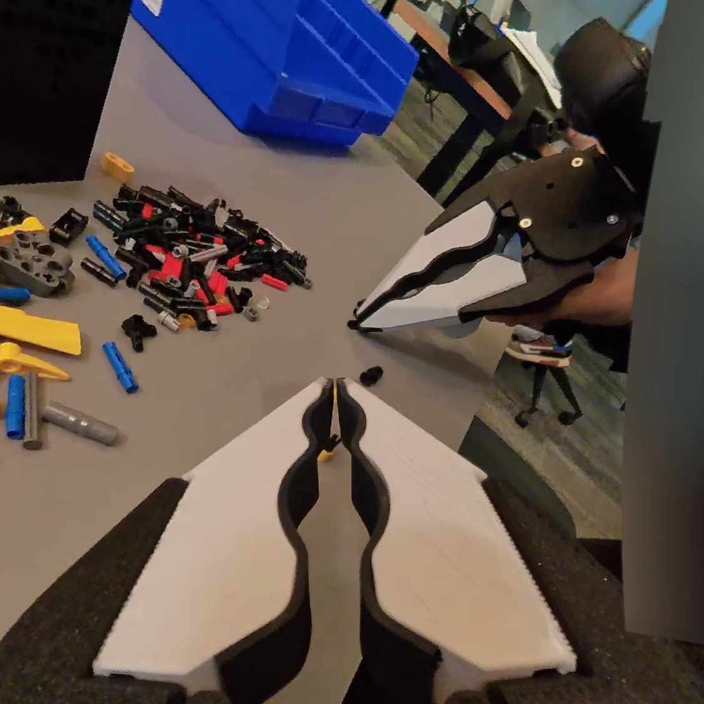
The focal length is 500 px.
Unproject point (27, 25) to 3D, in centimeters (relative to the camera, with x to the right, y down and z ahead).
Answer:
(-12.0, -11.6, 20.4)

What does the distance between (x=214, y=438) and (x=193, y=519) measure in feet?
0.429

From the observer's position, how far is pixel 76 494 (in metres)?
0.159

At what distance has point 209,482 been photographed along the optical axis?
91 millimetres

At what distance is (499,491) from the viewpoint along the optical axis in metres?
0.091

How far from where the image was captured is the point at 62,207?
253 mm

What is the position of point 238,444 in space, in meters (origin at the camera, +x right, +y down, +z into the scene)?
(-0.024, 0.020, 0.103)

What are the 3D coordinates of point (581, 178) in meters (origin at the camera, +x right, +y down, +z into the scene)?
(0.126, -0.091, 0.301)

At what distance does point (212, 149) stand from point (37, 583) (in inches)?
12.99

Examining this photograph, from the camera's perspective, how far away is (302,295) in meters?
0.327

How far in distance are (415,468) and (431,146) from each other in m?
4.451

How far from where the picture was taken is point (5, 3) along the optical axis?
0.636 ft

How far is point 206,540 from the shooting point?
77 millimetres

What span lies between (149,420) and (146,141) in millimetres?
219

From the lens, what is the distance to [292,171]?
0.452 m

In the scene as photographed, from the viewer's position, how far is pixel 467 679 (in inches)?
2.28
